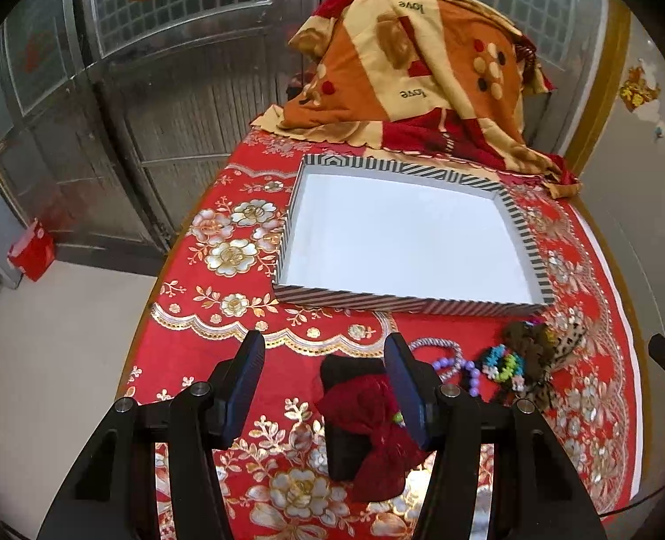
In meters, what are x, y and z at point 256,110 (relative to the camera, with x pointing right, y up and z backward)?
(-0.227, 0.486, -0.697)

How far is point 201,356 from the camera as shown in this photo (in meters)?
0.235

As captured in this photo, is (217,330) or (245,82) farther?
(245,82)

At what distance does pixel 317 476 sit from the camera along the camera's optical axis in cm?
17.9

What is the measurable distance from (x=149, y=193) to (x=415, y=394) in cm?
128.3

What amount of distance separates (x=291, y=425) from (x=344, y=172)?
343 mm

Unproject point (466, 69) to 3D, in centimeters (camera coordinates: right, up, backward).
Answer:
(30.6, 45.0, -42.7)

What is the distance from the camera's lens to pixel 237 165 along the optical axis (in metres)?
0.403

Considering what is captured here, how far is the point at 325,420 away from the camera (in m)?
0.198

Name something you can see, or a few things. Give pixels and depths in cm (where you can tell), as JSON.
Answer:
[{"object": "red bag", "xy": [33, 251]}, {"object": "dark red fabric bow", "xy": [366, 426], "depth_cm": 16.9}, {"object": "brown leopard-print bow", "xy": [542, 352], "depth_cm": 21.6}, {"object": "colourful bead bracelet", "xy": [505, 367]}, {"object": "purple bead string", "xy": [452, 367]}, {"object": "shallow striped box", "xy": [520, 233], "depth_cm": 32.7}]

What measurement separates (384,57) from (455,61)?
0.166m

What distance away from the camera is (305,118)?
18.97 inches

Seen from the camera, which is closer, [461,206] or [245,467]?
[245,467]

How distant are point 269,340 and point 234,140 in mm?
780

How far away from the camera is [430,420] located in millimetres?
68

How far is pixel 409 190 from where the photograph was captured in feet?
1.271

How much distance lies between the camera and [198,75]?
0.579 m

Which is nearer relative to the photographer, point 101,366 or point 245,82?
point 245,82
